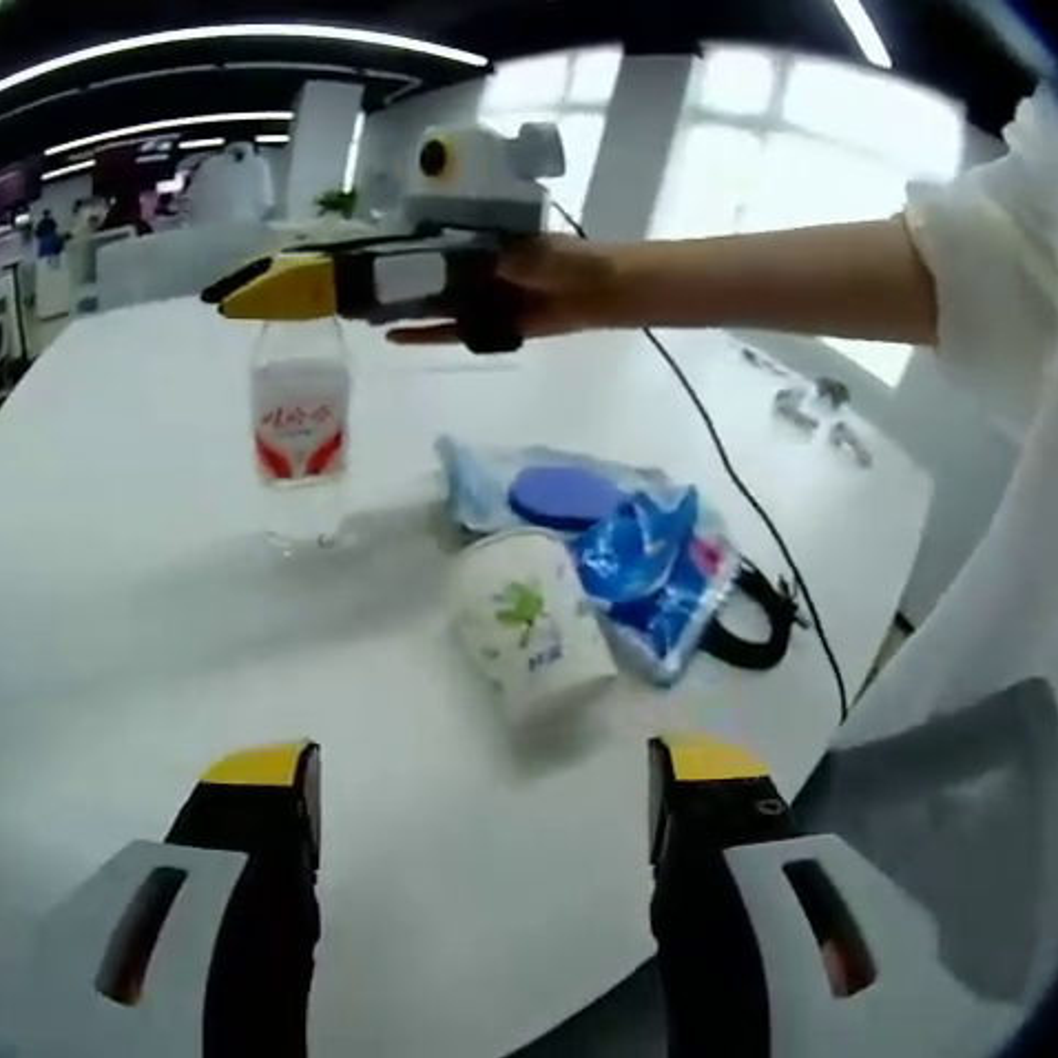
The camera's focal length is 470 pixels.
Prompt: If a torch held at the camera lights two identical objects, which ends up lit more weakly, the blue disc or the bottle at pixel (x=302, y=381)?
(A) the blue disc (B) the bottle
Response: A

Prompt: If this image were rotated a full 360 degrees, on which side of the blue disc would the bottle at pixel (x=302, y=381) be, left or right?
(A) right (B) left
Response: B

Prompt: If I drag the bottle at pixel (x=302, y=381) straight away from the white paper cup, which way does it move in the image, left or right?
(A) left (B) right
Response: A

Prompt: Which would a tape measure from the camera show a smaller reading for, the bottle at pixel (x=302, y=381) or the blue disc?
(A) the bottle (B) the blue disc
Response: A

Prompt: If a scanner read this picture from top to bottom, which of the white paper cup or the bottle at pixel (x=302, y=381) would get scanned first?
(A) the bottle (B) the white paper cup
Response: A

